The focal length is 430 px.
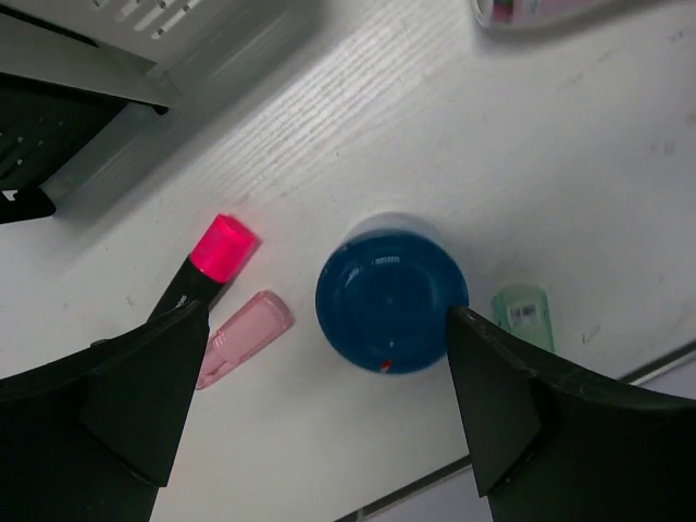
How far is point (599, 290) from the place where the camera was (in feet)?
0.77

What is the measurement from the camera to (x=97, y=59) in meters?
0.19

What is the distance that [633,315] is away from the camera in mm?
234

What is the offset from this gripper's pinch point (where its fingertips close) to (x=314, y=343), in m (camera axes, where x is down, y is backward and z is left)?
(0.031, -0.115, 0.010)

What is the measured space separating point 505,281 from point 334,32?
6.40 inches

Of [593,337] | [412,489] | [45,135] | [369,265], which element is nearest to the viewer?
[369,265]

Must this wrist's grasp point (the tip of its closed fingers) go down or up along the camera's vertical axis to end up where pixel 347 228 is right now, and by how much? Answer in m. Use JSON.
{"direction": "up", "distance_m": 0.037}

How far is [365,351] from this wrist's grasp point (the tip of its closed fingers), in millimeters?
46

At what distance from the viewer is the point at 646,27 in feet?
0.66

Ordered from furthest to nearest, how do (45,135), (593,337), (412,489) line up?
1. (412,489)
2. (593,337)
3. (45,135)

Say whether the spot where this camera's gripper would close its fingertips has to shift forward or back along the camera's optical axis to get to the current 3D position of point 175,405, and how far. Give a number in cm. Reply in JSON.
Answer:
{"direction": "back", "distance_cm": 2.6}

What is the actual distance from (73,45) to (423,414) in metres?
0.26

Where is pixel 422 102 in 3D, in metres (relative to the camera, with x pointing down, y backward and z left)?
(-0.085, -0.223, -0.043)

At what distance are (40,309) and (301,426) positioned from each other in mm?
193

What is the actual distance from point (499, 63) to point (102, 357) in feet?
0.71

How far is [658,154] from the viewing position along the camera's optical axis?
21.4cm

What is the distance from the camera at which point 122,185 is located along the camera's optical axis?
0.26m

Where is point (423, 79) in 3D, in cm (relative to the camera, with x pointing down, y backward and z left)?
(-9.6, -22.0, -4.4)

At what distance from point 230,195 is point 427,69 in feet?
0.42

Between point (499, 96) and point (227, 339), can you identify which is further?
point (227, 339)

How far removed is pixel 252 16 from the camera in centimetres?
22.4

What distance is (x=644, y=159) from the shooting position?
8.46 inches

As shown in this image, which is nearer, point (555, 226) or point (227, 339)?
point (555, 226)

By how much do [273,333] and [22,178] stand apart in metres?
0.16

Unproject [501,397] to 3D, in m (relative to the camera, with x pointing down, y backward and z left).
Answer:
(0.030, -0.097, -0.037)

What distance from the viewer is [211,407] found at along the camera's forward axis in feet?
0.94
